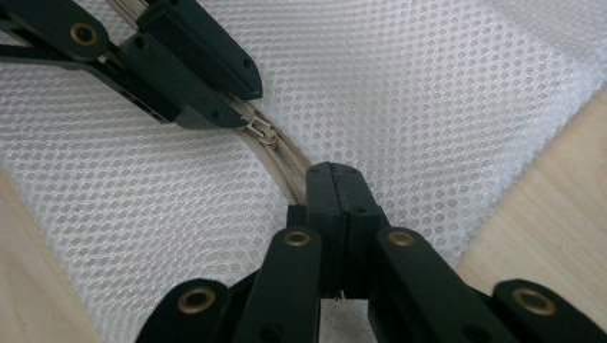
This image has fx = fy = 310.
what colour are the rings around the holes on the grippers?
brass or gold
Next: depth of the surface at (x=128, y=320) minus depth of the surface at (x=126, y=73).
0.9 inches
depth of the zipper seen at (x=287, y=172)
4.5 inches
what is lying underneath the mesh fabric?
a light wooden surface
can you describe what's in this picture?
two dark robot grippers are holding a beige zipper on a white mesh item that's lying on a pale wood surface.
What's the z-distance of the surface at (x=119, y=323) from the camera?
4.1 inches
